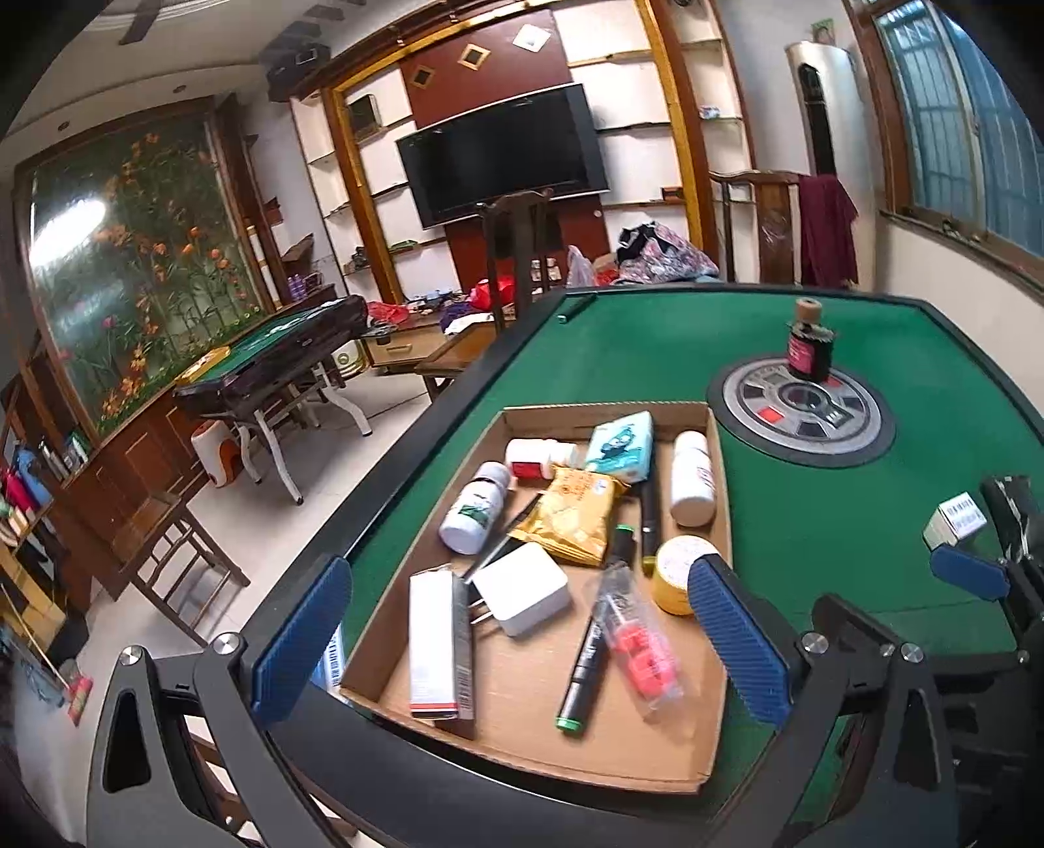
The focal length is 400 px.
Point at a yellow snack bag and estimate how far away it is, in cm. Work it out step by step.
Location: (578, 513)
Opposite edges: (537, 502), (612, 527)
Size in pixels = sqrt((612 - 537)^2 + (527 - 502)^2) = 79 px
True size: about 5.6 cm
Depth = focal length * true size / size in pixels = 400 * 5.6 / 79 = 28.4 cm
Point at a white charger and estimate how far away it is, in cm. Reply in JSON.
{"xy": [522, 588], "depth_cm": 23.2}
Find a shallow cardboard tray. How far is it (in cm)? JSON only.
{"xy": [653, 767], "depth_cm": 14.3}
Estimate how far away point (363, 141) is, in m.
2.113
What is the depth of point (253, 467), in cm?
194.1
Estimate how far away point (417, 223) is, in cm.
243.1
